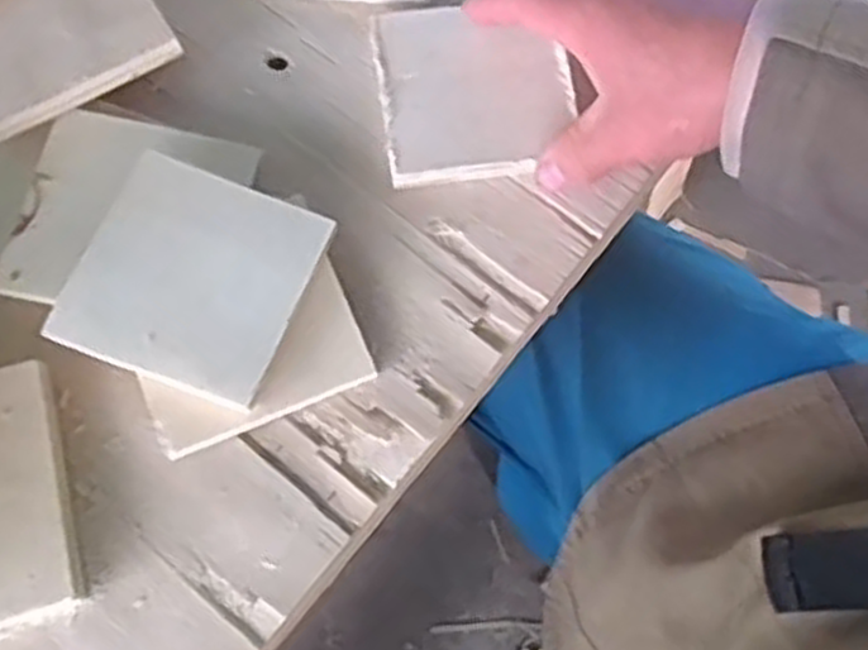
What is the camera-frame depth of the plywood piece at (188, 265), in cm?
43.0
